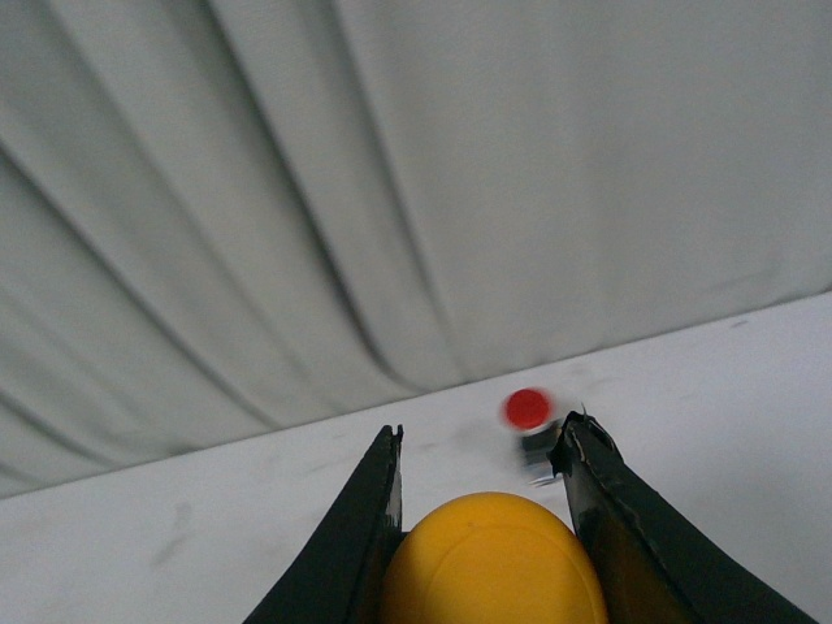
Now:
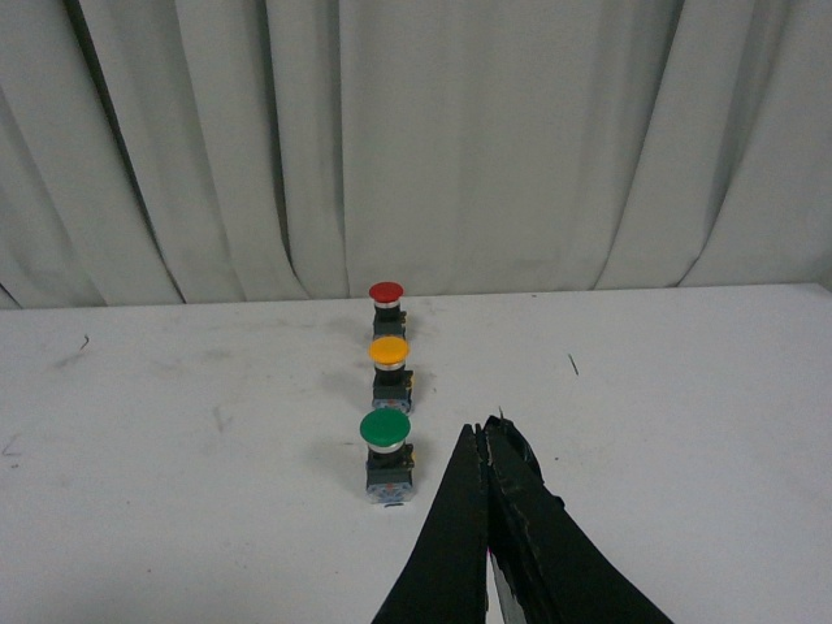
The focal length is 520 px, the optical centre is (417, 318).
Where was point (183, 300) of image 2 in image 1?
[275, 429]
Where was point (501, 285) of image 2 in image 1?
[683, 319]
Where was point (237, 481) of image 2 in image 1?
out of view
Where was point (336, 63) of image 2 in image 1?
[363, 100]
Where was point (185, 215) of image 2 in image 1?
[240, 347]
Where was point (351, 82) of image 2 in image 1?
[393, 123]
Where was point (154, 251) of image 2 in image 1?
[222, 391]
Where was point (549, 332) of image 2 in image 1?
[792, 393]
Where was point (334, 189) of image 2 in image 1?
[414, 267]
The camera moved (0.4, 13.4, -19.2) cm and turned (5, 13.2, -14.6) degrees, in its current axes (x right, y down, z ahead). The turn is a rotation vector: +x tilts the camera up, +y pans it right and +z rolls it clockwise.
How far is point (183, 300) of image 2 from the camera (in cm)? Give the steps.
Match in image 1: (275, 429)
Lens distortion: small
Without the rotation = (275, 429) rotated by (-5, -13.2, 14.6) degrees = (98, 430)
Shift in y = 430 − 300 = 130 px
Pixels from centre = 430 − 318 = 112 px
Depth = (focal length × move down − pixels from centre × move ahead) / shift = (520 × 13.4 − 112 × (-19.2)) / 130 = (6968 − (-2150.4)) / 130 = 9118.4 / 130 = 70.1 cm
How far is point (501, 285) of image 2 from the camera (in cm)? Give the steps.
Match in image 1: (683, 319)
Lens distortion: small
Without the rotation = (683, 319) rotated by (-5, -13.2, 14.6) degrees = (535, 410)
Shift in y = 410 − 285 = 125 px
Pixels from centre = 410 − 318 = 92 px
Depth = (focal length × move down − pixels from centre × move ahead) / shift = (520 × 13.4 − 92 × (-19.2)) / 125 = (6968 − (-1766.4)) / 125 = 8734.4 / 125 = 69.9 cm
